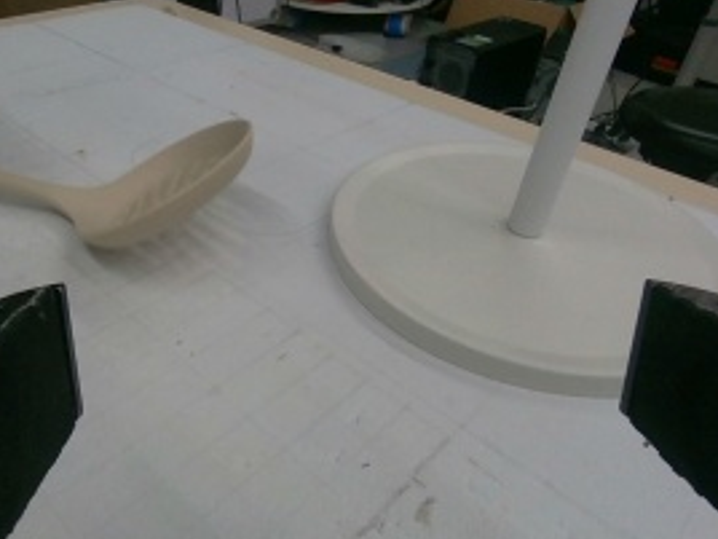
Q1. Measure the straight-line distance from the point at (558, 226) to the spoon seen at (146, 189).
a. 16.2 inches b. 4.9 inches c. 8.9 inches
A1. c

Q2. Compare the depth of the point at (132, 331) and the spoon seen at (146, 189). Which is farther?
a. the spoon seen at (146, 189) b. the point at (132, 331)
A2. a

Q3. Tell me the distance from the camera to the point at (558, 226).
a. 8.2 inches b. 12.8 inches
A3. b

